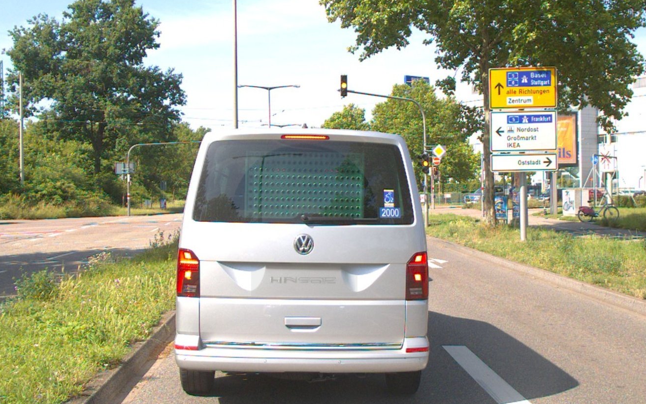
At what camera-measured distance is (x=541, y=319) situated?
32.5ft

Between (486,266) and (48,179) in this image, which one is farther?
(48,179)

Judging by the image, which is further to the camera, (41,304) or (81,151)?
(81,151)

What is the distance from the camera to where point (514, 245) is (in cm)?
2140

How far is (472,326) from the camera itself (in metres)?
9.42

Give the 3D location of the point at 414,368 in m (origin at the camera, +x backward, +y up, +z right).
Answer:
(-5.39, -1.07, 0.62)

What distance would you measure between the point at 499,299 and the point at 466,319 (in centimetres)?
208

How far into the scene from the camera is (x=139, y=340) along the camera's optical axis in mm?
7377

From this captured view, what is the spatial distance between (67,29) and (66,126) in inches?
356

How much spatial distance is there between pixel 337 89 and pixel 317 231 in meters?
26.3

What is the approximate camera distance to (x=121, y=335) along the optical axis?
724 centimetres

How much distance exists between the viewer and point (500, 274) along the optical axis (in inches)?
620

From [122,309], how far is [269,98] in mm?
59731

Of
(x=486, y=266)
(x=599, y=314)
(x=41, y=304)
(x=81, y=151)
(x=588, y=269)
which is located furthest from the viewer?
(x=81, y=151)

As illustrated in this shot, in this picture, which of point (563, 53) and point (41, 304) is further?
point (563, 53)

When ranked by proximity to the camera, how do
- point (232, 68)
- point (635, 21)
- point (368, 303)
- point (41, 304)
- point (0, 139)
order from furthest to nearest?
point (0, 139) > point (232, 68) > point (635, 21) > point (41, 304) > point (368, 303)

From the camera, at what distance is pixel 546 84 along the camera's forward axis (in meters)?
23.4

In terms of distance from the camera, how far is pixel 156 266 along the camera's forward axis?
12885 mm

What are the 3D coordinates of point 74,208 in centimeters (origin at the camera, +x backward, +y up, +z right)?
(-5672, -41, -1779)

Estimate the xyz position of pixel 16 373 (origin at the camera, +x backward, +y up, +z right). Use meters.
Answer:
(-5.63, -1.15, -2.17)

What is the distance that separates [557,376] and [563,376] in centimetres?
5

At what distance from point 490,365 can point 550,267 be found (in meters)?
8.75

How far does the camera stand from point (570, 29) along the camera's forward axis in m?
26.0
